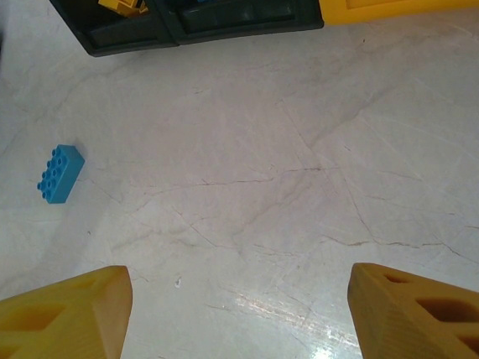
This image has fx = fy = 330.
**Would the robot find the blue brick located at <66, 162> narrow enough for its fingers, which open to 2 cm?**
nope

**Left or right: in which direction does the blue brick located at <66, 162> need to move to be horizontally centred, with the camera kept still?**
right

